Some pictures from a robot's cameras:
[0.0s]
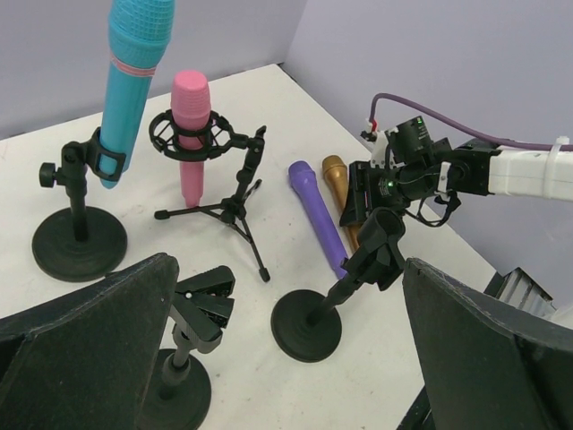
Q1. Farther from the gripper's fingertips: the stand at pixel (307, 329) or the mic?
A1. the stand

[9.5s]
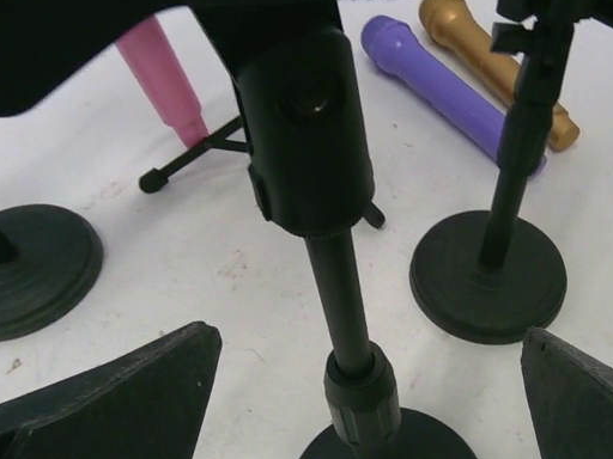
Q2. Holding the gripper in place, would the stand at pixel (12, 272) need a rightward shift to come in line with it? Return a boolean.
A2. true

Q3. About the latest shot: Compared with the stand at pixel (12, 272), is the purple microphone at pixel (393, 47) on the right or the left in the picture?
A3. right

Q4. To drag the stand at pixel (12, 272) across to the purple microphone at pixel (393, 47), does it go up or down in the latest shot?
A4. up

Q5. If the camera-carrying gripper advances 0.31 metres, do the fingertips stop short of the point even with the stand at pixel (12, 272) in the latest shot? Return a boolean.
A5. false

